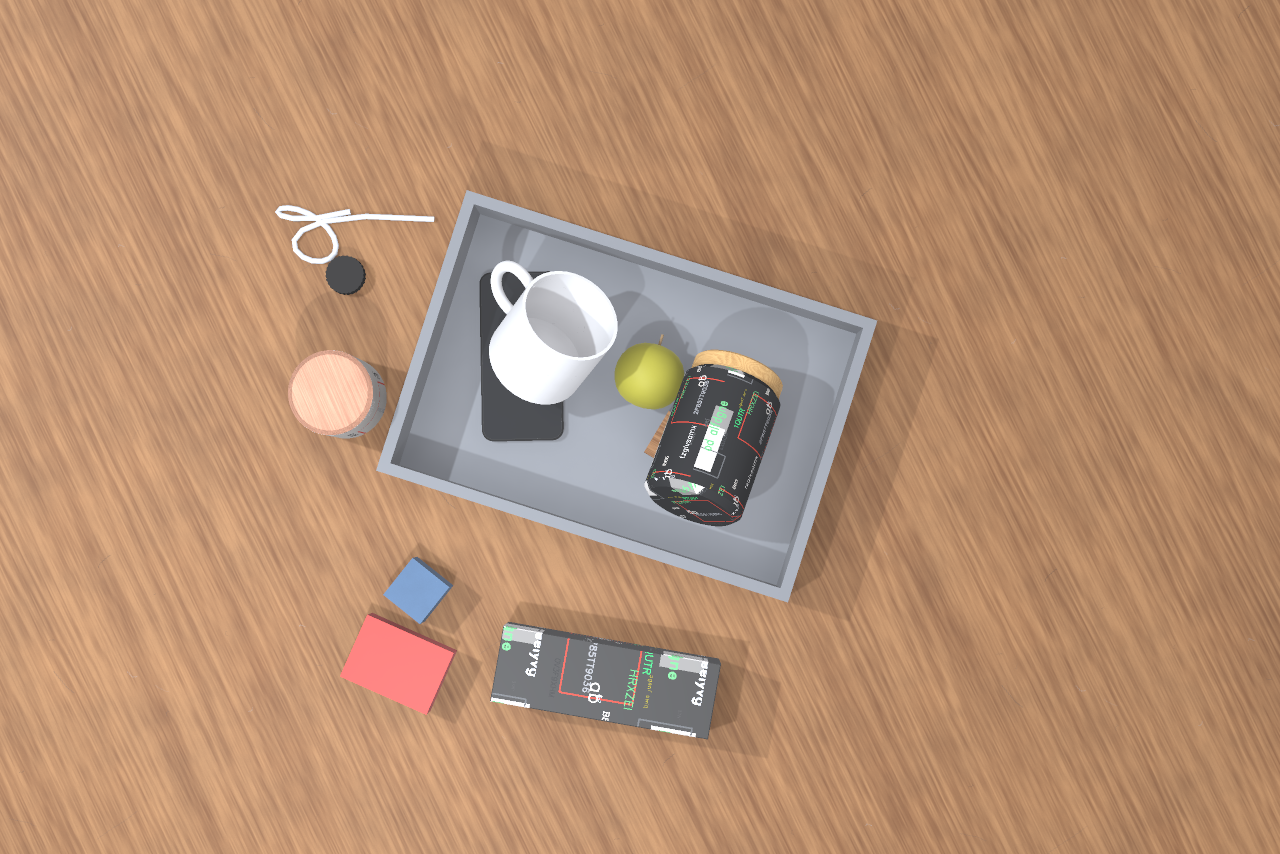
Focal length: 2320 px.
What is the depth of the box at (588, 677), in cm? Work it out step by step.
Real span ≈ 19.4 cm
Endpoints: (497, 661), (714, 699)
Apparent span = sqrt((714 - 497)^2 + (699 - 661)^2) = 220 px
Distance = focal length * real span / apparent span = 2320 * 19.4 / 220 = 204.6 cm
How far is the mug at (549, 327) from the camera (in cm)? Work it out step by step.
Real span ≈ 11.7 cm
Endpoints: (535, 402), (560, 271)
Apparent span = sqrt((560 - 535)^2 + (402 - 271)^2) = 133 px
Distance = focal length * real span / apparent span = 2320 * 11.7 / 133 = 204.1 cm
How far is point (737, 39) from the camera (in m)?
2.13
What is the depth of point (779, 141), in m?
2.13
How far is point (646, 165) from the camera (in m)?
2.13
